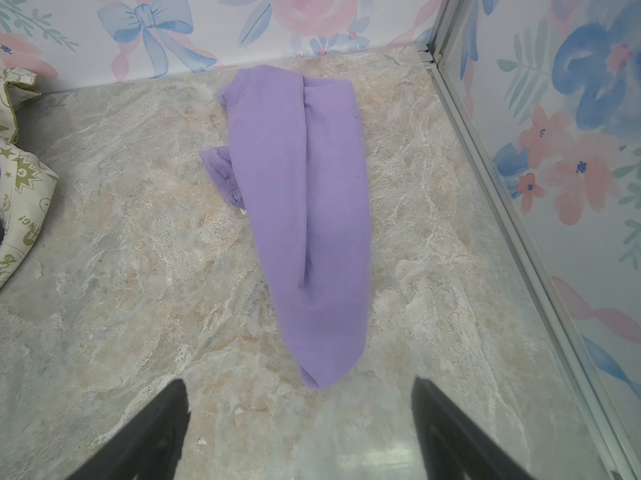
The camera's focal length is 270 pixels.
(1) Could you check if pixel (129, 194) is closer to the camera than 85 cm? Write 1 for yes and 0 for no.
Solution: 1
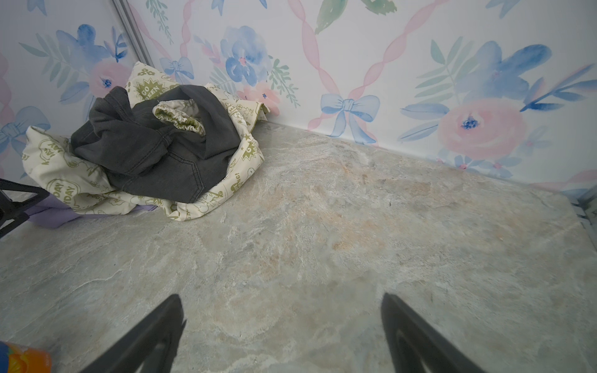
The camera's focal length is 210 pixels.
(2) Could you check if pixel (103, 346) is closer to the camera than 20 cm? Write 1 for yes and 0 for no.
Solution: 0
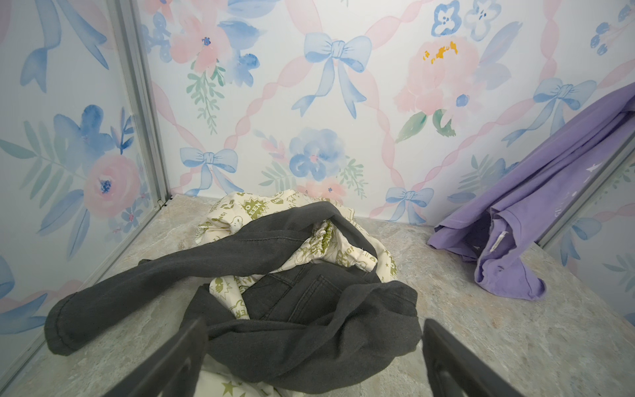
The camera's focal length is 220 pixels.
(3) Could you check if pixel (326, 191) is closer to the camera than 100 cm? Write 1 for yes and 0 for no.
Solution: 1
